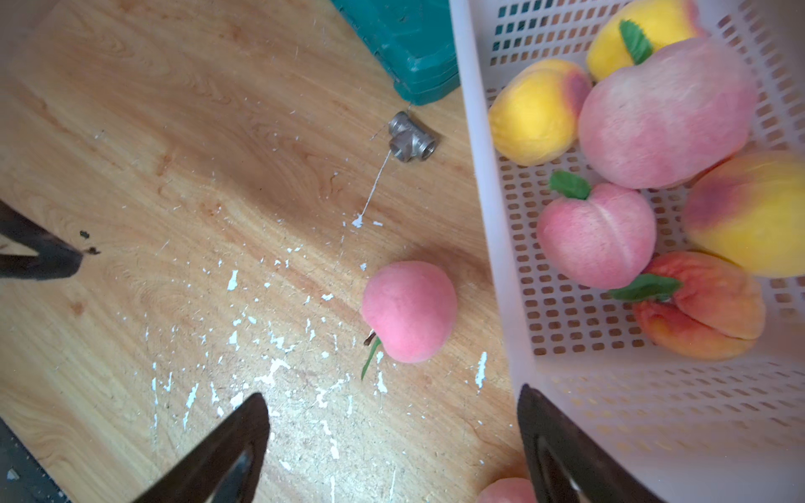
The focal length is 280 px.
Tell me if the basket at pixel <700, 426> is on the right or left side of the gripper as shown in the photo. Right.
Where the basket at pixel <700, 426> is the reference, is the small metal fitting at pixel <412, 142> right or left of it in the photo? Left.
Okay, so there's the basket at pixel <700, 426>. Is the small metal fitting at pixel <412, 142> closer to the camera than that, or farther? Farther.
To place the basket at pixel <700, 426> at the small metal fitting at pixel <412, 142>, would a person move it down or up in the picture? Up.
